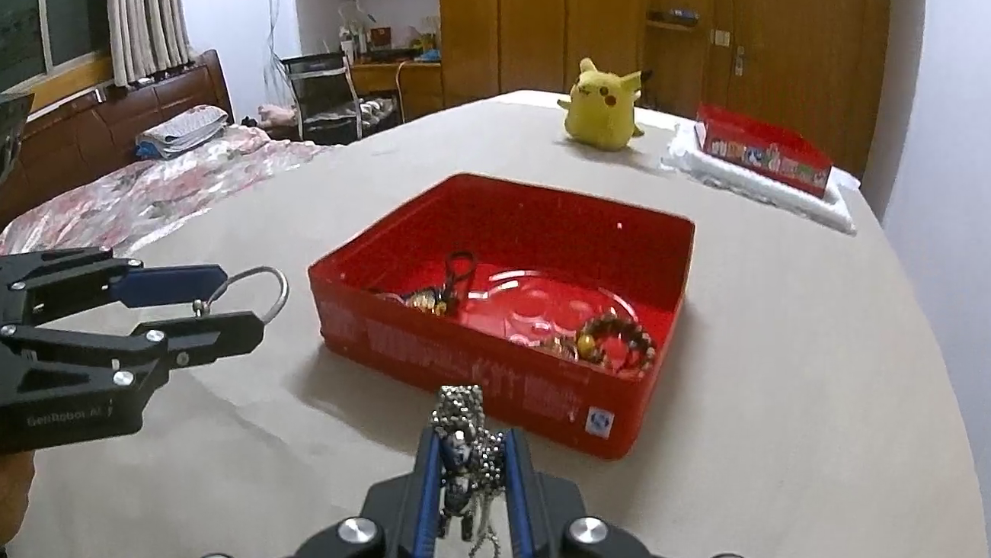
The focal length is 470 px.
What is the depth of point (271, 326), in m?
0.377
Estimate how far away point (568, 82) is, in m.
2.048
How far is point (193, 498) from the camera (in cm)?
24.1
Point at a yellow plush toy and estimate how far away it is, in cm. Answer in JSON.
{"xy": [599, 120], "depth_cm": 72.5}
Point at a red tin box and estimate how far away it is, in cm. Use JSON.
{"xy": [743, 141], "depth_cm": 64.3}
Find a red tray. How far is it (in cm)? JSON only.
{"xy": [591, 254], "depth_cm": 44.5}
